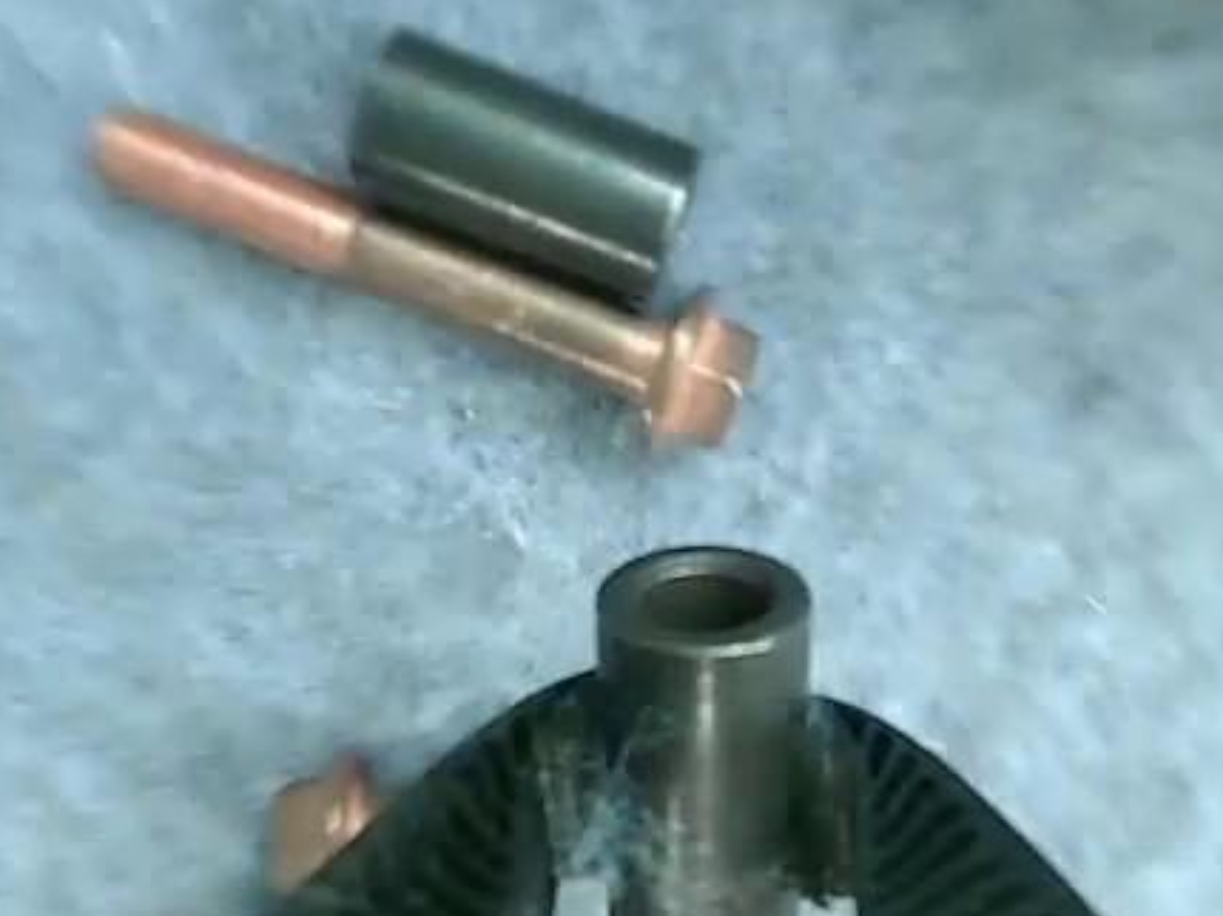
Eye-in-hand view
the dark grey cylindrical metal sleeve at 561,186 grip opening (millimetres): 18
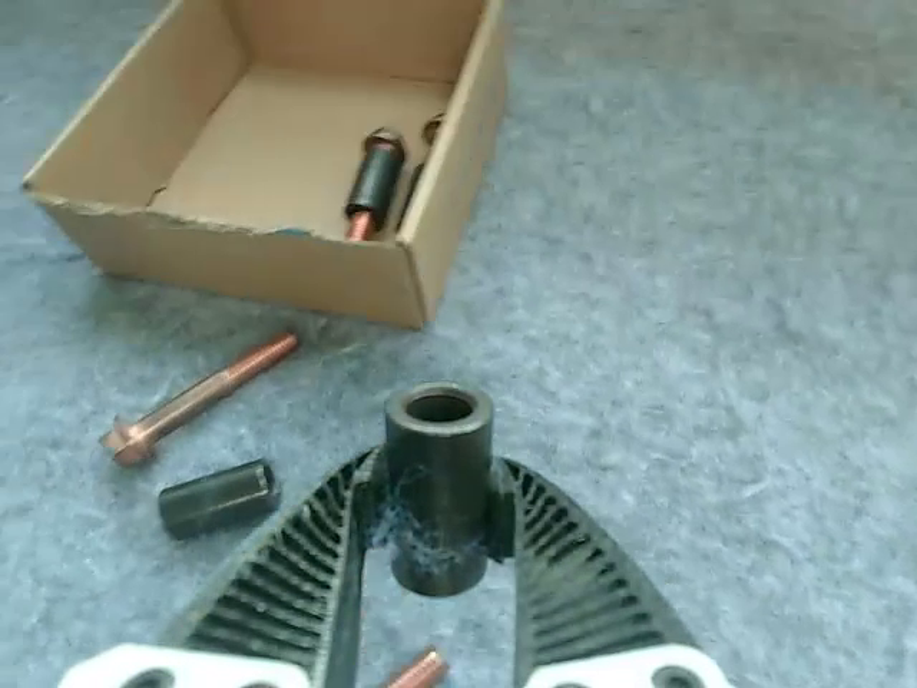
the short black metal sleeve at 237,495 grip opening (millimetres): 17
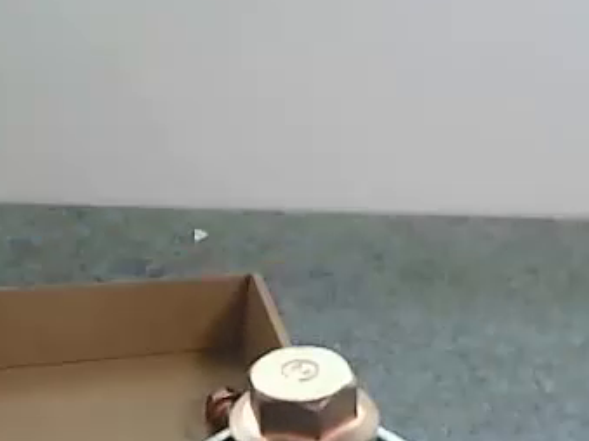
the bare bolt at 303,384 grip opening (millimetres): 16
